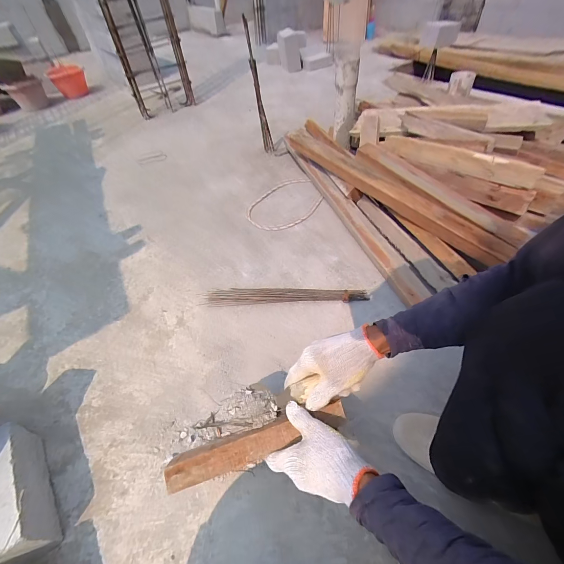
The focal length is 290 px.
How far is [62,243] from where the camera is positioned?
1018 millimetres

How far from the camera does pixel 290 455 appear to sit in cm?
37.6

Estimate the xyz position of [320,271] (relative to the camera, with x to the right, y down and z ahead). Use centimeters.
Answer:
(10.9, -3.0, 83.1)

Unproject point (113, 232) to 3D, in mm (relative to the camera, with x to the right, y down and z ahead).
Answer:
(-602, -176, 1054)

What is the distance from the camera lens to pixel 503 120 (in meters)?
1.002

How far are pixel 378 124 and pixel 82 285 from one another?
110.0cm

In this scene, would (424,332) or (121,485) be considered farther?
(121,485)

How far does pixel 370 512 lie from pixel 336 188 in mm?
872

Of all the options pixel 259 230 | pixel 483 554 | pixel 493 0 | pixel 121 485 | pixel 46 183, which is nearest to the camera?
pixel 483 554

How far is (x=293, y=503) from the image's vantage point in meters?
0.492

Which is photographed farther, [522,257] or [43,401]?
[43,401]

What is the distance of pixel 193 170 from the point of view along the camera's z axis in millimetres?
1288

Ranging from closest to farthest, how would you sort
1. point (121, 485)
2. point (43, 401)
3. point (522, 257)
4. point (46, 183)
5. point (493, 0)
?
point (522, 257) < point (121, 485) < point (43, 401) < point (46, 183) < point (493, 0)

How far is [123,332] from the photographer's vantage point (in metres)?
0.753

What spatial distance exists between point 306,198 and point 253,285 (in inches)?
16.53

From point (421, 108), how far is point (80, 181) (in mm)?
1423

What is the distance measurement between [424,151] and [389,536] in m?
1.032

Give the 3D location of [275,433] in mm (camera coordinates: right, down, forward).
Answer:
(-9, 216, 422)

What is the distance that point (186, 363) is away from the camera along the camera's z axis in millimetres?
684

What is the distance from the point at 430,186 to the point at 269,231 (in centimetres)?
53.0

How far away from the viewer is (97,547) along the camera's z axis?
47.6cm

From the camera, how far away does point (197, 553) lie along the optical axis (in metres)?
0.464

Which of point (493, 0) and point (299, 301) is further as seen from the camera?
point (493, 0)
